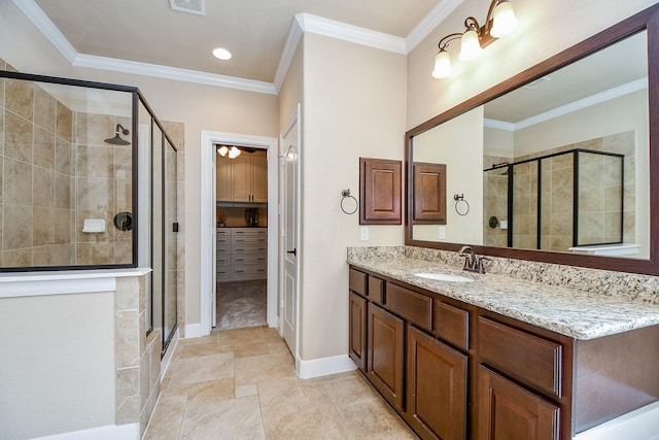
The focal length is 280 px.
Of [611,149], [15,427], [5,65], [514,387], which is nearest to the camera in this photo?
[514,387]

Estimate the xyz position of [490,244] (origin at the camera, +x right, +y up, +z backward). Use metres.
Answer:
(1.01, -0.15, -1.77)

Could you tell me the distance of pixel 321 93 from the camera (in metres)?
2.26

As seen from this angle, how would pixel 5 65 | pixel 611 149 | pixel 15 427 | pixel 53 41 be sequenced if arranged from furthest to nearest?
pixel 53 41, pixel 5 65, pixel 15 427, pixel 611 149

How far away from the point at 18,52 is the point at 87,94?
1.49 feet

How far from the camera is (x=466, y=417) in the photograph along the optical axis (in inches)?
47.4

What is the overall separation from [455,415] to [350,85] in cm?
230

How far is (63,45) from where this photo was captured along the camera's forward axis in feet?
8.25

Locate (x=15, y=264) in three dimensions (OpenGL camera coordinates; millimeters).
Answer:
(-2020, -285, -1817)

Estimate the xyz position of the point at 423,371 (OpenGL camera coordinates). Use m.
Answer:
(0.49, -0.79, -1.47)

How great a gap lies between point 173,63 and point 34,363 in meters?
2.71

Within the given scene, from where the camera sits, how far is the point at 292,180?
2590 millimetres

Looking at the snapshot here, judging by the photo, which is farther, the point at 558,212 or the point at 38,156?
the point at 38,156

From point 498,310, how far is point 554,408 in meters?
0.31

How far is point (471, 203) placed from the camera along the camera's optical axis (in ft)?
6.43

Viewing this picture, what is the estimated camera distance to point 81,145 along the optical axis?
2545 millimetres

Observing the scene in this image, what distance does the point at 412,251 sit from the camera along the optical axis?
2418 mm

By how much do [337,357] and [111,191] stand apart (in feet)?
7.73

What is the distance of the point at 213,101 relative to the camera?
10.3 feet

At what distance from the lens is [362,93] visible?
7.82ft

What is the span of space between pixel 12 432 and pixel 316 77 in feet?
9.25

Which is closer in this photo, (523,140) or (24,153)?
(523,140)

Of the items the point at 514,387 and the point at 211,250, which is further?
the point at 211,250
